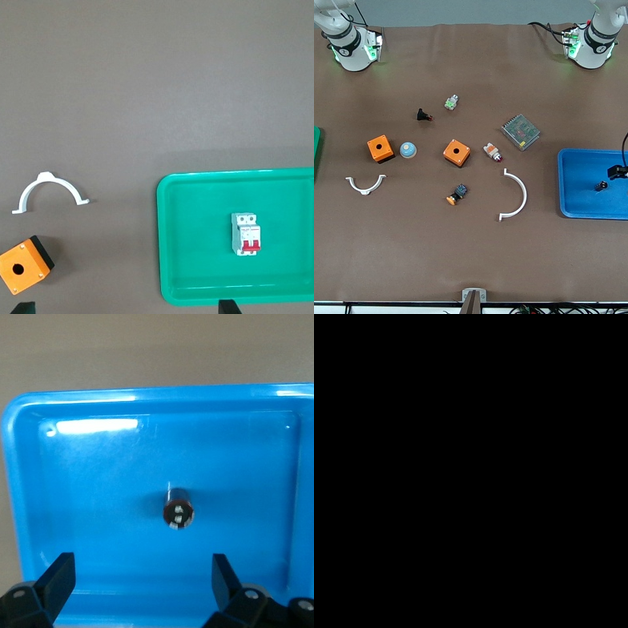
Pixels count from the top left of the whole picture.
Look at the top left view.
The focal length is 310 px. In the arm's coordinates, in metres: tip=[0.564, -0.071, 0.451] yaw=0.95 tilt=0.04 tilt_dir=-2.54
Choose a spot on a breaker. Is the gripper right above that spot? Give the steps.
Breaker: pixel (247, 234)
Where the gripper would land: (149, 200)
Gap right in the picture ≈ 0.175 m
Gap up in the picture ≈ -0.054 m
Picture right, in the arm's axes = (cos(yaw), sin(yaw)) = (cos(0.95), sin(0.95)) = (0.582, 0.813)
Picture up, in the arm's axes = (-sin(yaw), cos(yaw)) = (-0.813, 0.582)
Move = gap right × picture right + gap up × picture up = 0.175 × (0.582, 0.813) + (-0.054) × (-0.813, 0.582) = (0.146, 0.111) m
Target = tip + move = (0.564, -0.071) + (0.146, 0.111) = (0.710, 0.040) m
Distance to move = √(0.146² + 0.111²) = 0.183 m
Lined up (within 0.02 m)? 0.183 ≥ 0.02, so no
